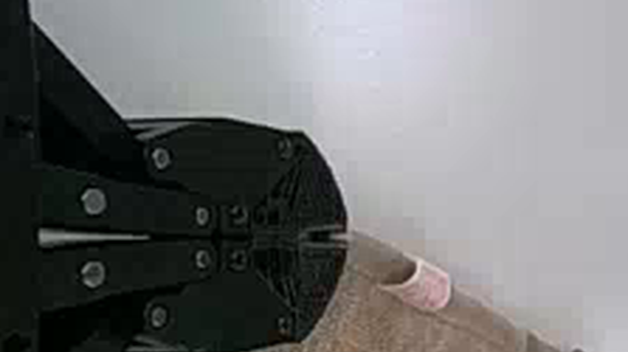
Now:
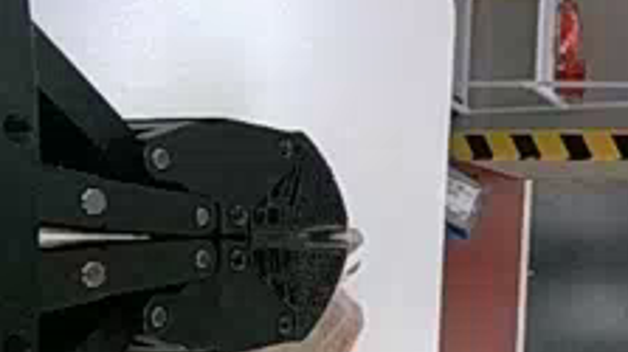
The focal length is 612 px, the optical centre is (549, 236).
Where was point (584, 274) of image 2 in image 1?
out of view
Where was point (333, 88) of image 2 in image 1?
[593, 59]
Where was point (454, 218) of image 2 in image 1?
out of view
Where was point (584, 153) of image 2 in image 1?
out of view
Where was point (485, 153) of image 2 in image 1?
out of view
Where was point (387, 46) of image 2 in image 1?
out of view
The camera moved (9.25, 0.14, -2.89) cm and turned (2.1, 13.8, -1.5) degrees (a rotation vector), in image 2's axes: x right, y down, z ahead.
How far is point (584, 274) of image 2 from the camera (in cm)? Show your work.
In image 1: out of view, so can't triangulate
Estimated depth ≈ 440.7 cm
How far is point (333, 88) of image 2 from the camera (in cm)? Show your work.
In image 1: (593, 59)
Lens distortion: small
With the camera's turn undone = (593, 59) rotated by (-2.1, -13.8, 1.5) degrees = (449, 81)
Shift in x = 449 − 333 = 116 px
Pixels from centre = 449 − 549 = -100 px
Depth = (focal length × move right − pixels from centre × move ahead) ÷ shift = (612 × 9.25 − (-100) × (-2.89)) ÷ 116 = (5661 − 289) ÷ 116 = 5372 ÷ 116 = 46.3 cm
